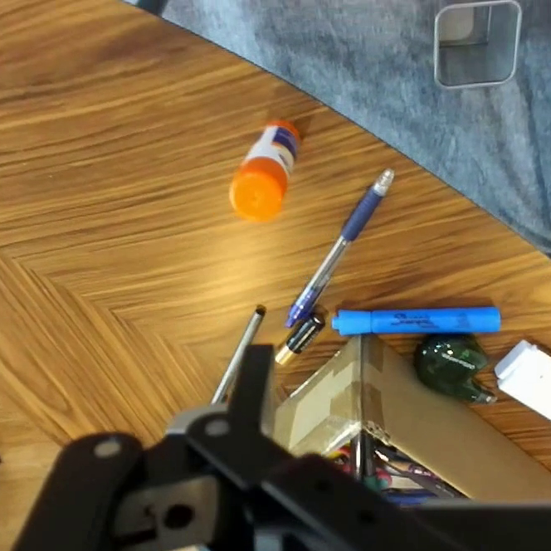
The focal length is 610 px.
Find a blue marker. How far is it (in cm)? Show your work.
Pixel: (416, 321)
Opposite edges: (332, 323), (500, 319)
Span in the image = √((500 − 332)² + (323 − 319)²) = 168 px
True span ≈ 12.0 cm
Distance from the camera = focal length × true span / span in the image = 610 × 12.0 / 168 = 43.6 cm
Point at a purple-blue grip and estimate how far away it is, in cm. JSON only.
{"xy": [339, 250], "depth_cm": 42.2}
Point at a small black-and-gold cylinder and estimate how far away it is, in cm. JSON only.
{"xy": [300, 337], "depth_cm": 45.8}
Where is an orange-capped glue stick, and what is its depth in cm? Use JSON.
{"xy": [265, 173], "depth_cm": 30.8}
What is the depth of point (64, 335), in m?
0.476
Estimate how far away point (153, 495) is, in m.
0.110
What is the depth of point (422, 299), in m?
0.441
